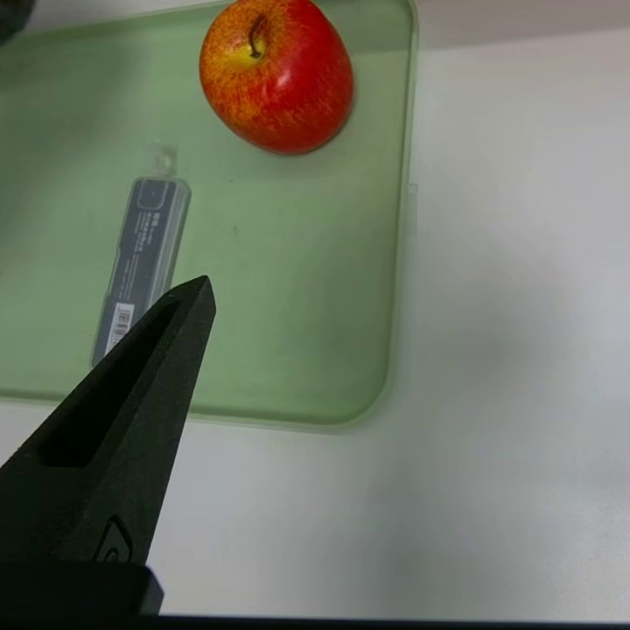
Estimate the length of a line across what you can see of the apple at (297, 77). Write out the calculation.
Real size ≈ 8.0 cm
Opposite edges: (200, 77), (353, 77)
Size in the image = 353 - 200 = 153 px
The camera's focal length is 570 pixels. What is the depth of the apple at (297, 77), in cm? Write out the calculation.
Depth = focal length × real size / size in the image = 570 × 8.0 / 153 = 29.8 cm
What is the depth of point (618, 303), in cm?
28.2
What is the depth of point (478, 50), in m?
0.330
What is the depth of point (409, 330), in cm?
30.8
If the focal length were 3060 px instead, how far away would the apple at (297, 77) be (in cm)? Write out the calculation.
Depth = focal length × real size / size in the image = 3060 × 8.0 / 153 = 160.0 cm
